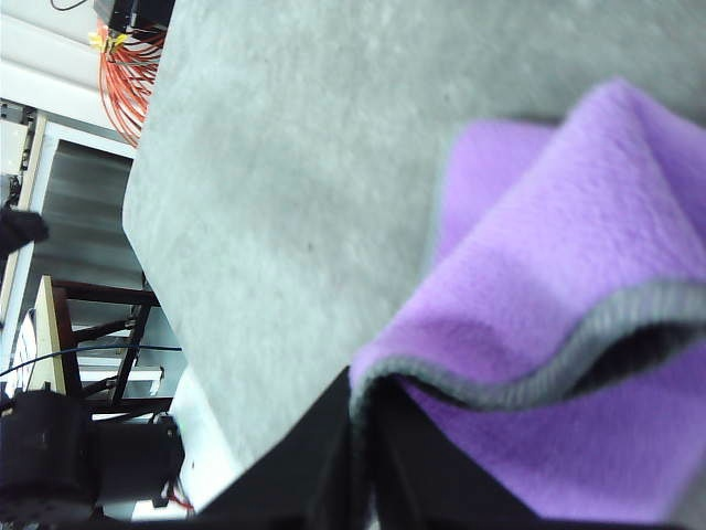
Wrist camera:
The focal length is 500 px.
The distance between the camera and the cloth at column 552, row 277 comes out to 11.4 cm.
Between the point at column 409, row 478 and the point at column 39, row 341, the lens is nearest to the point at column 409, row 478.
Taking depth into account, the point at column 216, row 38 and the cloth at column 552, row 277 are 47.4 cm apart.
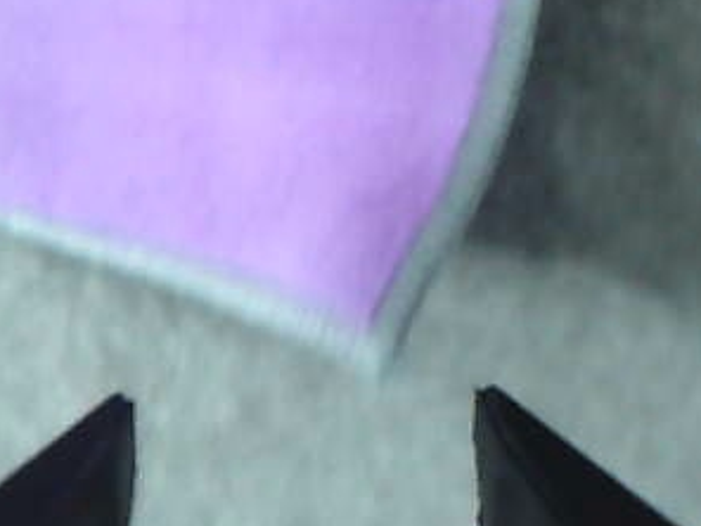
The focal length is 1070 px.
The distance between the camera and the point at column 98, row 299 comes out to 23.5 cm.
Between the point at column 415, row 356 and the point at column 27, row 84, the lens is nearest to the point at column 415, row 356.
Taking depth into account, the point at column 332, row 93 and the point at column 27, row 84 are 8.6 cm apart.
